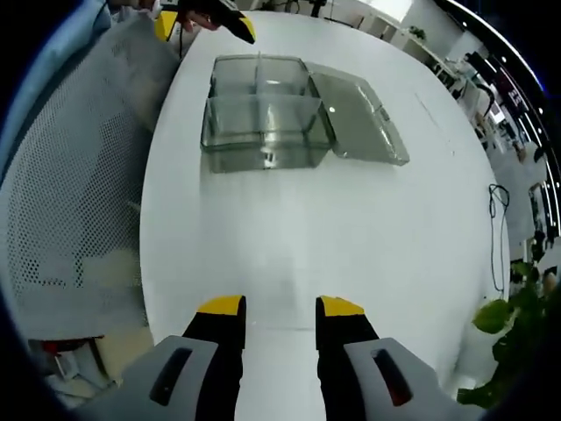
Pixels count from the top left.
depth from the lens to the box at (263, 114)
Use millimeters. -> 201 millimetres
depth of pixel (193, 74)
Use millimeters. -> 213 millimetres
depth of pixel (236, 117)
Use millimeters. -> 193 millimetres
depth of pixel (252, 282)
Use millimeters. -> 151 millimetres
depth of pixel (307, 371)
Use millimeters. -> 131 millimetres
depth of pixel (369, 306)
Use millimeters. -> 160 millimetres
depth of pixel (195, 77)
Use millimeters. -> 211 millimetres
